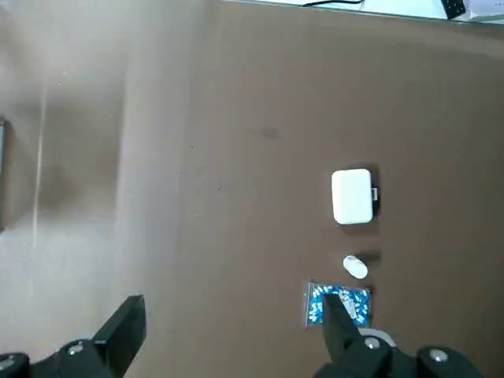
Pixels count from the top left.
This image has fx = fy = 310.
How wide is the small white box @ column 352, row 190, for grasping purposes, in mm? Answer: 78
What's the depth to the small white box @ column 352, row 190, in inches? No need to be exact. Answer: 24
